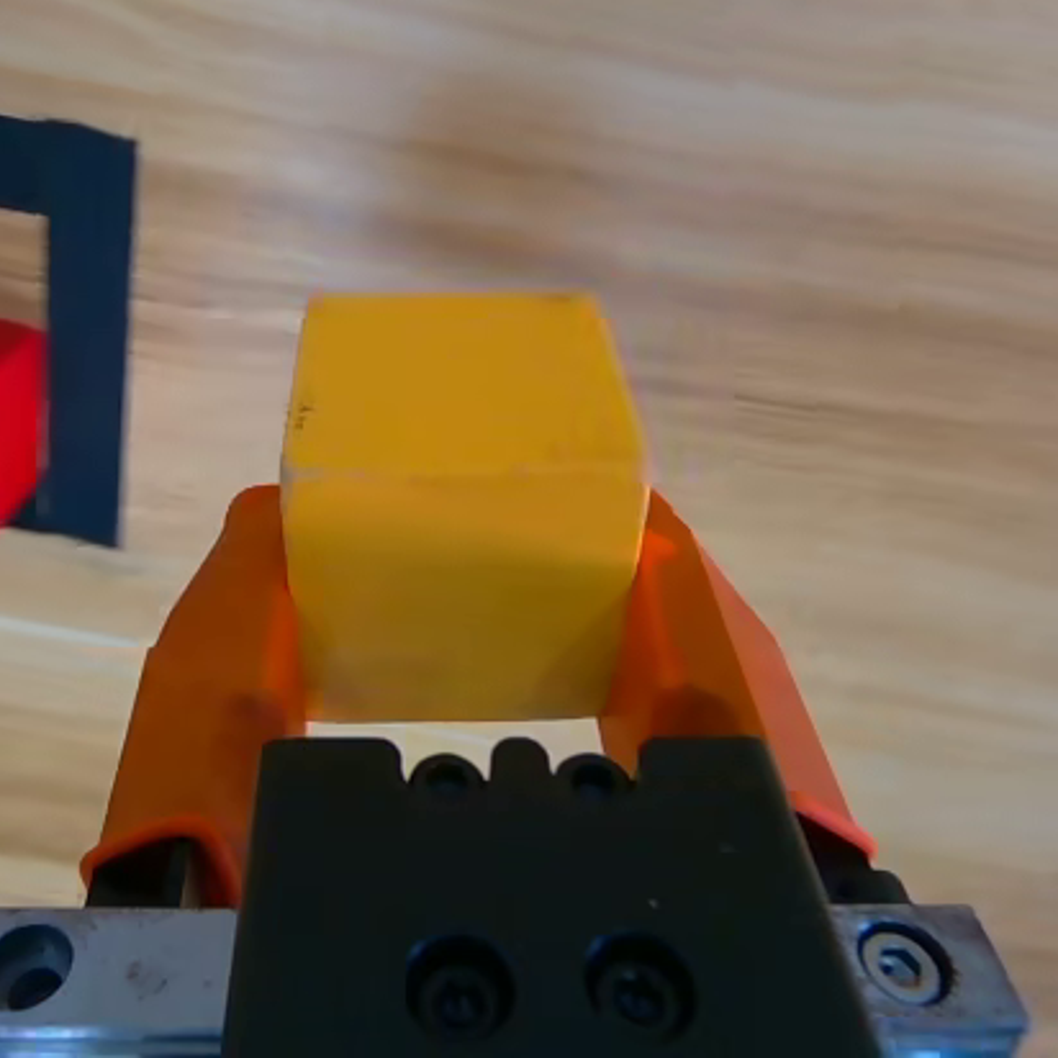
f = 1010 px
Would a 1 inch slot accommodate the yellow cube seen at [466, 455] widthwise?
Nope.

What's the camera depth reading for the yellow cube seen at [466, 455]? A rough figure will do. Don't use digits.
Four inches.

